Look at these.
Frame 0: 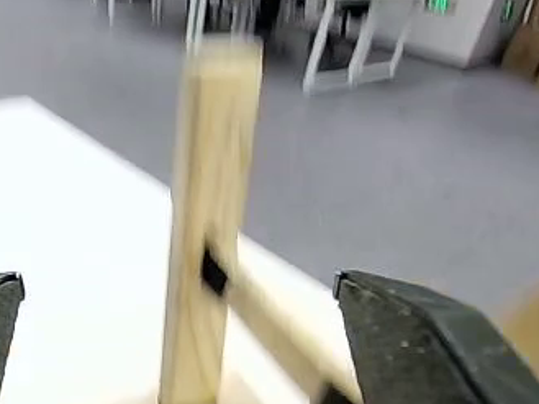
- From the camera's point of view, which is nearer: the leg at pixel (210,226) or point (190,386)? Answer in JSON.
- {"answer": "leg at pixel (210,226)"}
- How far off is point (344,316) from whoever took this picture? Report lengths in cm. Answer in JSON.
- {"answer_cm": 10.3}
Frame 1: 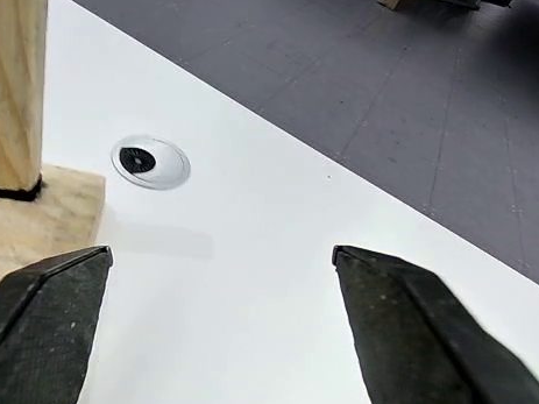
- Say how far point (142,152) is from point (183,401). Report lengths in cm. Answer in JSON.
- {"answer_cm": 18.2}
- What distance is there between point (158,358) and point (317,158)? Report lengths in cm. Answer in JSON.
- {"answer_cm": 23.9}
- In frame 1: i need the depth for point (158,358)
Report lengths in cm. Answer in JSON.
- {"answer_cm": 17.0}
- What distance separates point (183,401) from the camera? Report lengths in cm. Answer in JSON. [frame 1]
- {"answer_cm": 16.1}
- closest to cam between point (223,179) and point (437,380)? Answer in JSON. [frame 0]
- {"answer": "point (437,380)"}
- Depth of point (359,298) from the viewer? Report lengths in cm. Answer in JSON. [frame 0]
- {"answer_cm": 9.6}
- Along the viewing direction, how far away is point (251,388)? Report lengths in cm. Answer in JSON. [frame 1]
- {"answer_cm": 17.9}
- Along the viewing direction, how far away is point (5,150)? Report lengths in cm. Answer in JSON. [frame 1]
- {"answer_cm": 17.4}
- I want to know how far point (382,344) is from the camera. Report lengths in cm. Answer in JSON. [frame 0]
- {"answer_cm": 8.5}
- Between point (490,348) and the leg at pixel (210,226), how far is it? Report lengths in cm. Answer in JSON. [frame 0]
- {"answer_cm": 18.4}
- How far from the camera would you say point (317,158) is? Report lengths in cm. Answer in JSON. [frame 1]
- {"answer_cm": 35.0}
